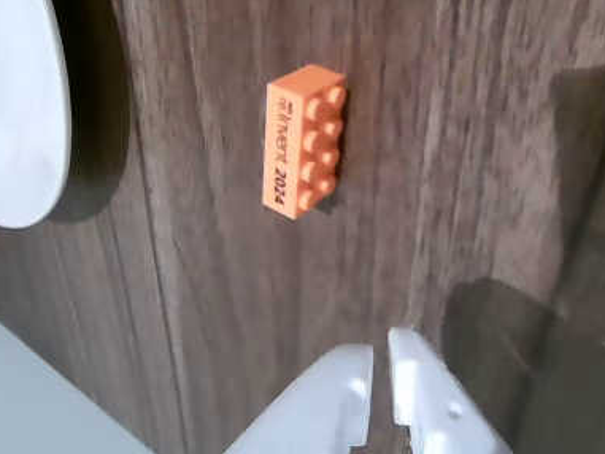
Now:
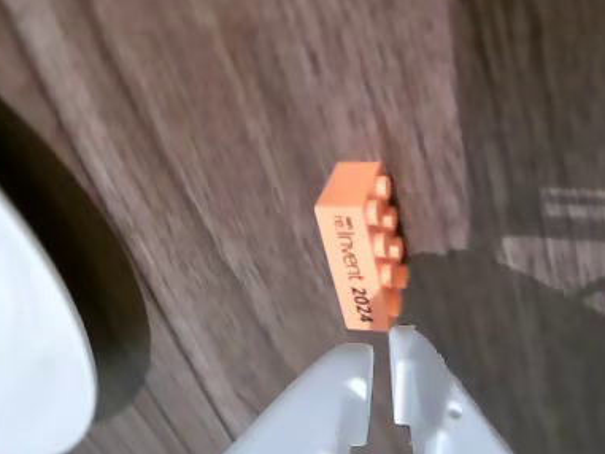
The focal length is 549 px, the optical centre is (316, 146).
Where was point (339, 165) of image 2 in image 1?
[309, 65]
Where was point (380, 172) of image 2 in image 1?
[339, 83]
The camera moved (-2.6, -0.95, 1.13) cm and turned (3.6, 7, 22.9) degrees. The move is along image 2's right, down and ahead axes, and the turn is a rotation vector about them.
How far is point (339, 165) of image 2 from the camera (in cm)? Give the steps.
Match in image 1: (309, 65)
Lens distortion: small
Corrected for the turn = (309, 65) rotated by (-3.6, -7, -22.9) degrees = (219, 121)
Parallax in x = 219 - 339 = -120 px
Pixels from centre = 219 - 316 = -97 px
Depth = (focal length × move right - pixels from centre × move ahead) / parallax = (549 × (-2.6) - (-97) × 1.13) / (-120) = (-1427.4 - (-109.61)) / (-120) = -1317.79 / (-120) = 11.0 cm
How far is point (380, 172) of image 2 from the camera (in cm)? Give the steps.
Match in image 1: (339, 83)
Lens distortion: small
Corrected for the turn = (339, 83) rotated by (-3.6, -7, -22.9) degrees = (254, 126)
Parallax in x = 254 - 380 = -126 px
Pixels from centre = 254 - 316 = -62 px
Depth = (focal length × move right - pixels from centre × move ahead) / parallax = (549 × (-2.6) - (-62) × 1.13) / (-126) = (-1427.4 - (-70.06)) / (-126) = -1357.34 / (-126) = 10.8 cm
